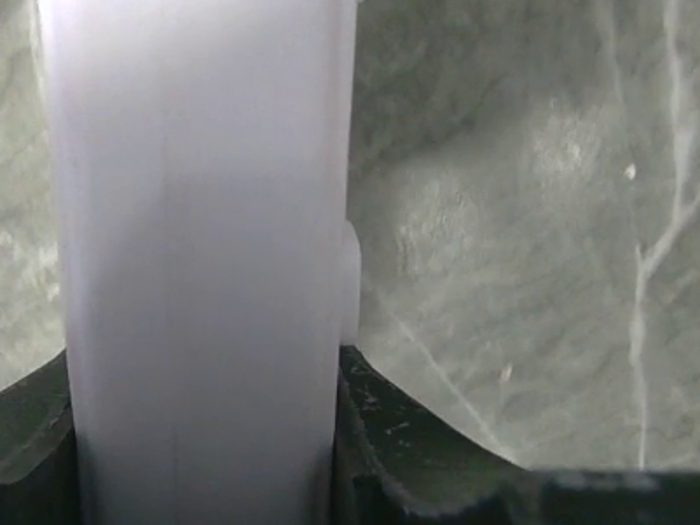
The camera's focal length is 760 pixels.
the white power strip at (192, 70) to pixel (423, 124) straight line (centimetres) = 11.2
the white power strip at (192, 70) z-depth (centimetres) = 6.8
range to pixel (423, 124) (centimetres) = 17.5
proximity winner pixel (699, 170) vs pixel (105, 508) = pixel (105, 508)
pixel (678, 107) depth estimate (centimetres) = 16.7
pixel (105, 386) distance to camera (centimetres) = 7.9
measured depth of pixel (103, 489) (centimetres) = 8.4
